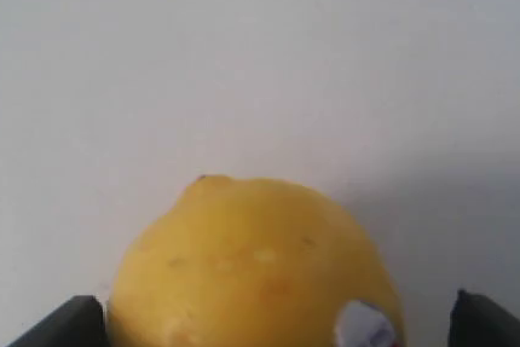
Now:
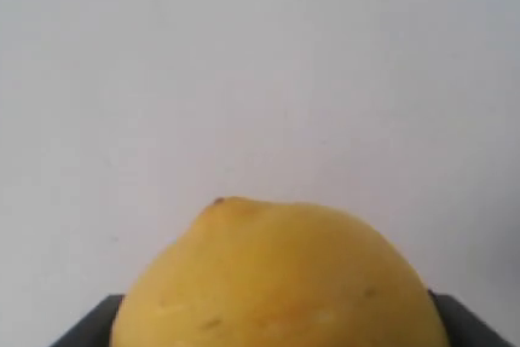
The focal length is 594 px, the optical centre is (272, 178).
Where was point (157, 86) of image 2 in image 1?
[160, 108]
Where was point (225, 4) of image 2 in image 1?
[240, 18]
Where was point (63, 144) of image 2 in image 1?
[48, 170]
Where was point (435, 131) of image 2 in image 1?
[473, 170]
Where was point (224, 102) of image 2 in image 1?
[235, 128]
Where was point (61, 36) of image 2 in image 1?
[51, 47]
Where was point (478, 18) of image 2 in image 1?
out of view
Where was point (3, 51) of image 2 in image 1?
out of view
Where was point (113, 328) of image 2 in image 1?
on the gripper
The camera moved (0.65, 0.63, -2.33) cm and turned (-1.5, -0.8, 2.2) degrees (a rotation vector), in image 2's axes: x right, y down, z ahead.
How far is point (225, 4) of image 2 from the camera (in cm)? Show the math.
In image 1: (240, 18)
Lens distortion: small
Corrected for the turn = (240, 18) rotated by (1.5, 0.8, -2.2) degrees = (242, 3)
Parallax in x = 242 − 225 = 17 px
Pixels from centre = 242 − 272 = -30 px
Depth = (focal length × move right − pixels from centre × move ahead) ÷ parallax = (594 × 0.65 − (-30) × (-2.33)) ÷ 17 = (386.1 − 69.9) ÷ 17 = 316.2 ÷ 17 = 18.6 cm
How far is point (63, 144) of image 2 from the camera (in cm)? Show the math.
In image 1: (48, 170)
Lens distortion: small
Corrected for the turn = (48, 170) rotated by (1.5, 0.8, -2.2) degrees = (57, 163)
Parallax in y = 163 − 144 = 19 px
Pixels from centre = 163 − 178 = -15 px
Depth = (focal length × move down − pixels from centre × move ahead) ÷ parallax = (594 × 0.63 − (-15) × (-2.33)) ÷ 19 = (374.22 − 34.95) ÷ 19 = 339.27 ÷ 19 = 17.9 cm
